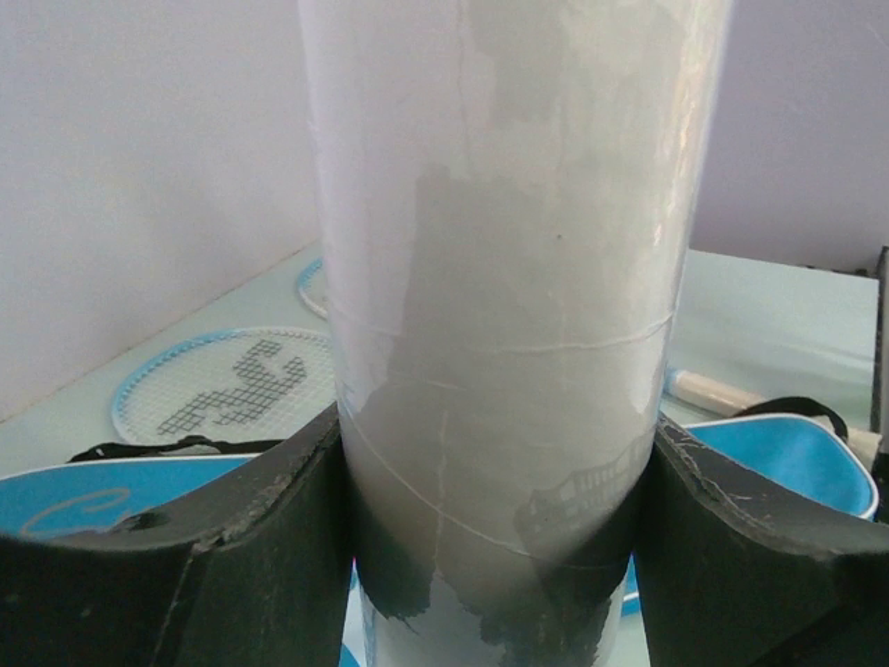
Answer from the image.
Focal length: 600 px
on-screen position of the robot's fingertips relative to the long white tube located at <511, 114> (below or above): below
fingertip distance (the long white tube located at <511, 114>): 9.3 cm
